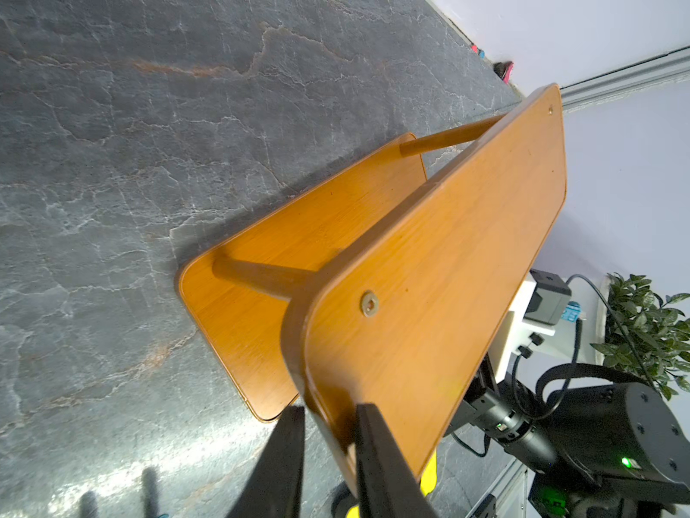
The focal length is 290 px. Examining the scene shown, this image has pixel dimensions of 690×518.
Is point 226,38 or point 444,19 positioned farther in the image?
point 444,19

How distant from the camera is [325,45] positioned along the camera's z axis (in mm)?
259

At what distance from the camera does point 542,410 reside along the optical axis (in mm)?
255

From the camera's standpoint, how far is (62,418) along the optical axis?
14.6 centimetres

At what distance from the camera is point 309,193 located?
0.805 feet

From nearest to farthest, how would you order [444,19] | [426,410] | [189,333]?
[426,410], [189,333], [444,19]

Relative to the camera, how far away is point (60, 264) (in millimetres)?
143

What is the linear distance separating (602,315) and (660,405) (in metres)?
0.31

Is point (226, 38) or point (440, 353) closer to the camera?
point (440, 353)

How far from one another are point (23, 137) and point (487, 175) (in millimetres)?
237

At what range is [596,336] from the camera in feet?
1.56

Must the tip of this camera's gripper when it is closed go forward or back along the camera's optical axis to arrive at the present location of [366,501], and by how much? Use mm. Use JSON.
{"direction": "back", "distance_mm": 29}

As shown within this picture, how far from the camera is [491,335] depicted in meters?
0.17

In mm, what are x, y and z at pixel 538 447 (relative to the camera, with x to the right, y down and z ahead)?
(158, 145, 254)

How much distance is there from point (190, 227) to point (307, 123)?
13.0cm

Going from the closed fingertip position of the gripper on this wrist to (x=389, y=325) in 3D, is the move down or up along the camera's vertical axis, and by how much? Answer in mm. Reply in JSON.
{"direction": "up", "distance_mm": 27}

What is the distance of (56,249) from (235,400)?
14.4cm

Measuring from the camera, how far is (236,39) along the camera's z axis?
203mm

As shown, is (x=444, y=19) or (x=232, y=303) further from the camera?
(x=444, y=19)

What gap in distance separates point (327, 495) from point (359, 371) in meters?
0.26

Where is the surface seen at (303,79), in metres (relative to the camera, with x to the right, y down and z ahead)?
(-0.036, -0.143, 0.244)

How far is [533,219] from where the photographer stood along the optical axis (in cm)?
21.1

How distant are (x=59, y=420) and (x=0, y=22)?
0.617 ft

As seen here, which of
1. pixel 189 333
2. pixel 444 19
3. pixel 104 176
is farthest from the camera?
pixel 444 19

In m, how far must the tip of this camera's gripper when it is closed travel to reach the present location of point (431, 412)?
0.05

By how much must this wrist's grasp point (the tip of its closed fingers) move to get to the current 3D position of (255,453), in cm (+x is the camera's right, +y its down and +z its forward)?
(-6.4, 9.4, 13.0)

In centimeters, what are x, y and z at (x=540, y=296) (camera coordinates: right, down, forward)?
(14.3, 2.6, 22.7)
